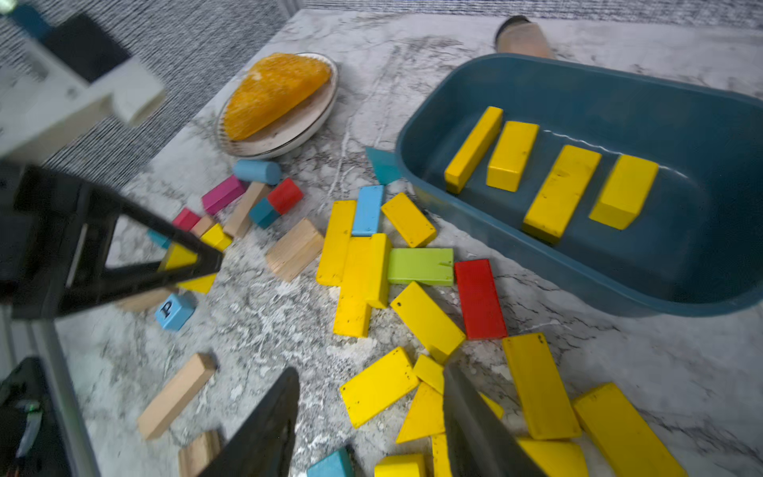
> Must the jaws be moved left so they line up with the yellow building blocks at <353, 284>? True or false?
True.
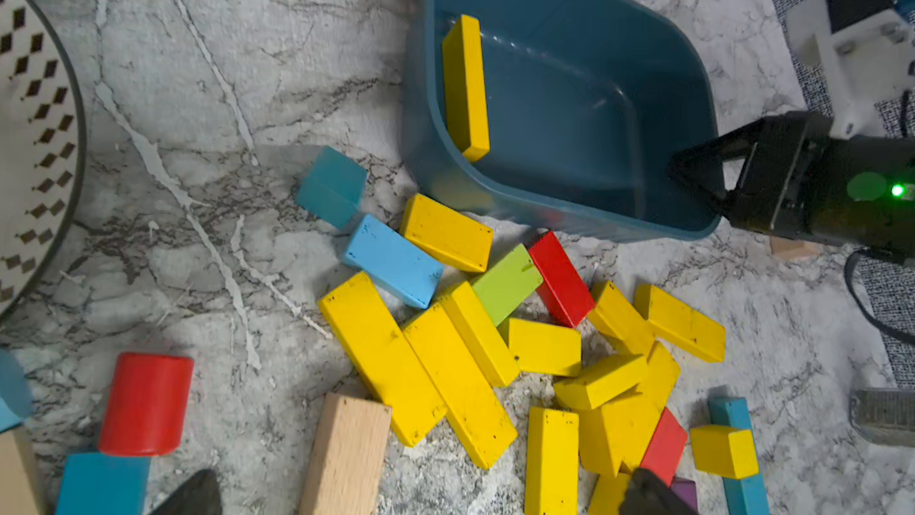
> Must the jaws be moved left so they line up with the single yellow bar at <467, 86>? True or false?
False.
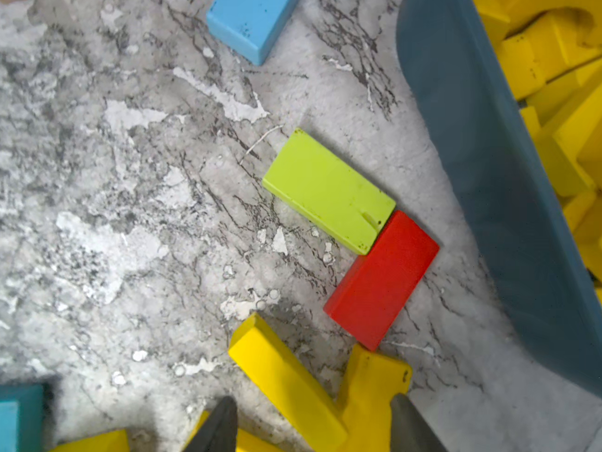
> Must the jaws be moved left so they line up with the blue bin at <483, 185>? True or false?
False.
